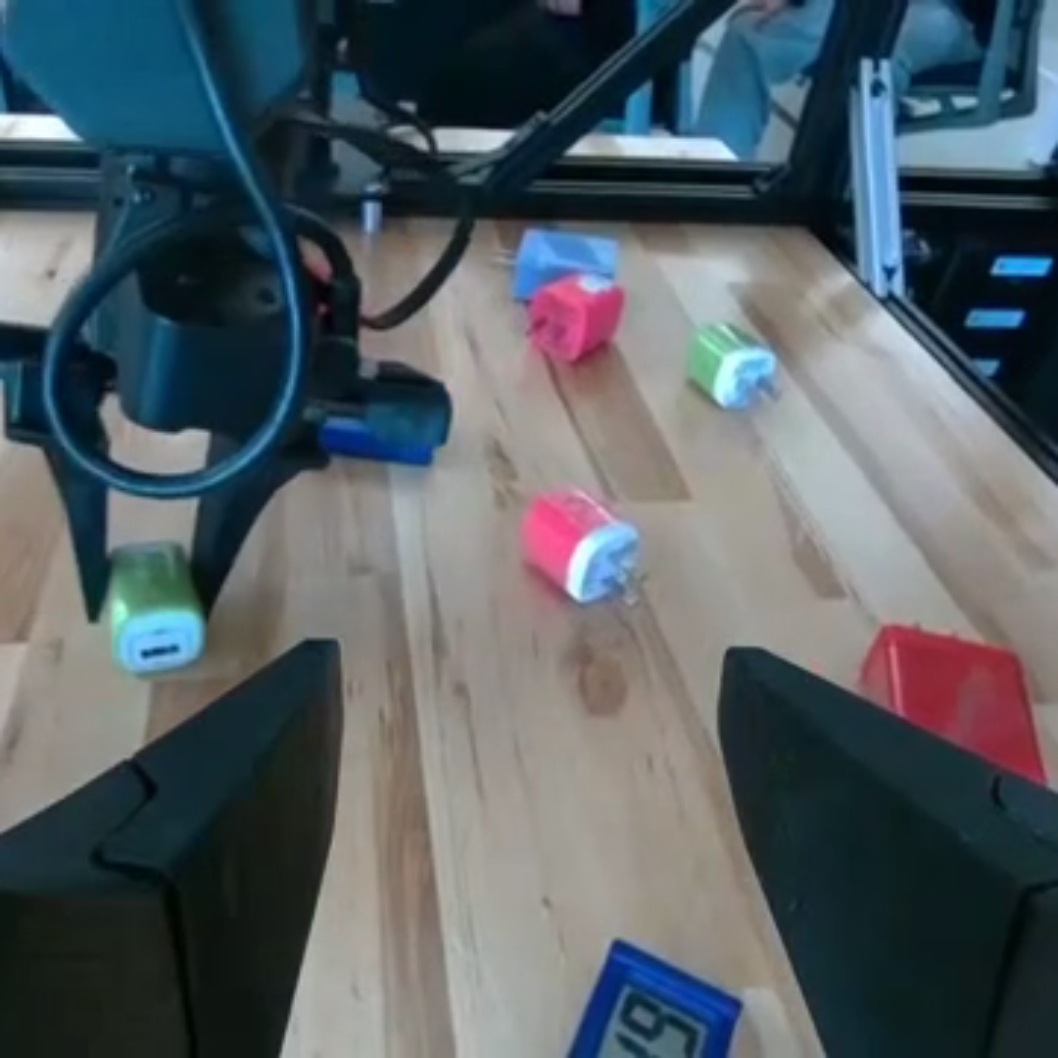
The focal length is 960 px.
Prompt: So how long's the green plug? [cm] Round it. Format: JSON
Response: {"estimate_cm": 4}

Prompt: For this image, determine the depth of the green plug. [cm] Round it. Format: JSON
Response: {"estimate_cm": 31}

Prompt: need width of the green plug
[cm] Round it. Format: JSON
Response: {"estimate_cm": 3}

